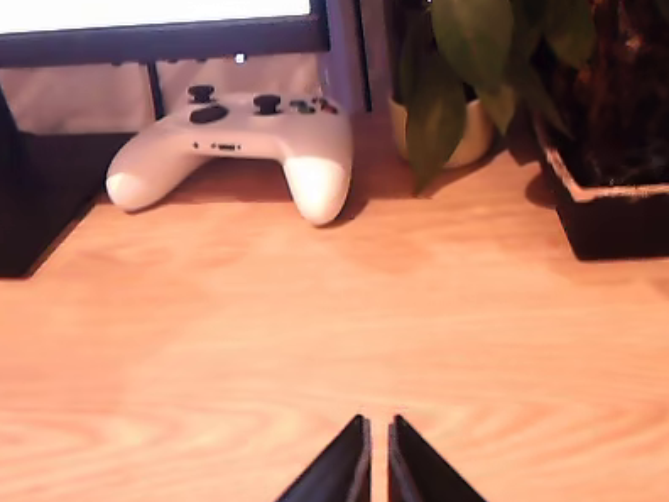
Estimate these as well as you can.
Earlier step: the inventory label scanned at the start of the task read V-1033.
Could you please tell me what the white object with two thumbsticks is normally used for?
It is normally used for playing video games.
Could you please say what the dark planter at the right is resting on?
The dark planter is resting on the wooden tabletop.
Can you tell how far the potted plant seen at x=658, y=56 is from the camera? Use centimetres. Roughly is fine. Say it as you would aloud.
forty centimetres
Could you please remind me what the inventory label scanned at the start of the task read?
The inventory label read V-1033.
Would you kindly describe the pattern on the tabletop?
The tabletop has a light wood-grain pattern.
